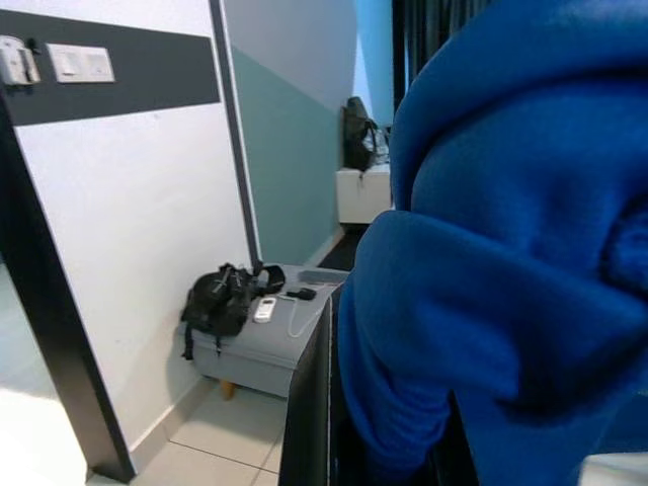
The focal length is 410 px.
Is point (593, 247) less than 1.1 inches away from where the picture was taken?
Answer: No.
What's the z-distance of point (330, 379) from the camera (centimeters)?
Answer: The camera is 6.7 centimeters from point (330, 379).
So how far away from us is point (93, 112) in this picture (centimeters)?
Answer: The depth is 90.9 centimeters.
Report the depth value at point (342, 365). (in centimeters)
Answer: Close to 6.9 centimeters.
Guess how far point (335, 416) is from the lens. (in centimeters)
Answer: Estimated at 6.4 centimeters.
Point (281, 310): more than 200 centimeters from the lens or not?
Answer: No.
